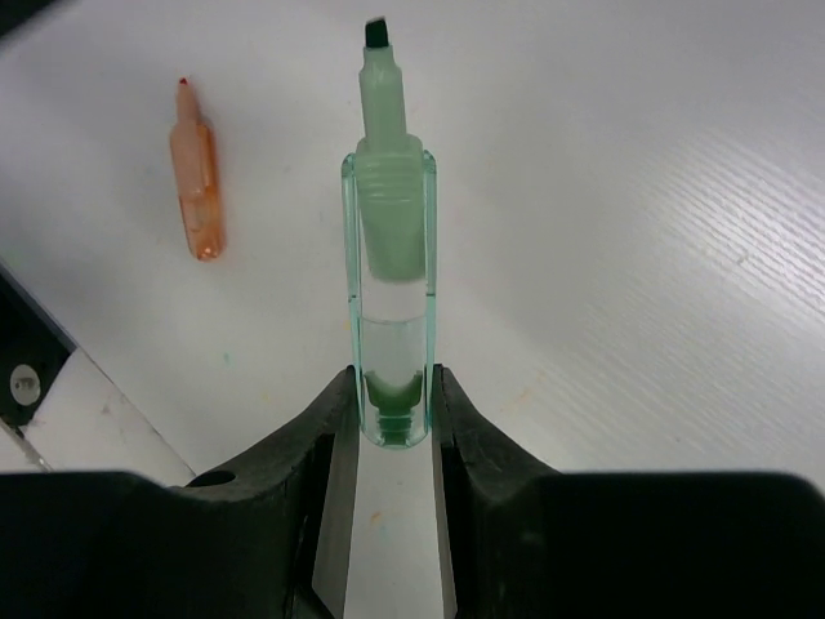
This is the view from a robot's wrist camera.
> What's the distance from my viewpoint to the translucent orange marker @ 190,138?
Approximately 30.3 cm.
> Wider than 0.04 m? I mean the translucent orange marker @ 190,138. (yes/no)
No.
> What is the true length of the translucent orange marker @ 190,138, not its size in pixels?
Approximately 11.6 cm.
